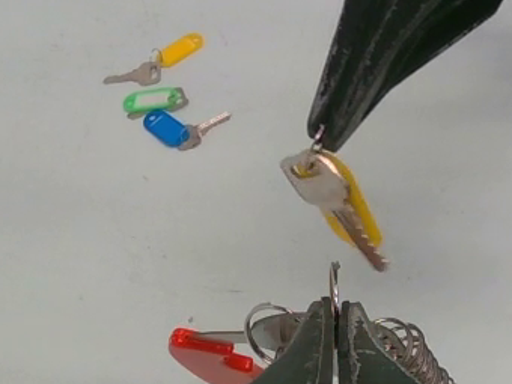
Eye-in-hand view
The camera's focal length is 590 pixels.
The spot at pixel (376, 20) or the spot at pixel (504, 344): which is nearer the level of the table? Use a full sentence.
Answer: The one that's lower is the spot at pixel (504, 344).
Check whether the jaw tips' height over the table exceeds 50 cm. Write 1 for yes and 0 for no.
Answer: 0
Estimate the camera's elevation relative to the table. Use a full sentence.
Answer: The camera is 38.6 cm above the table.
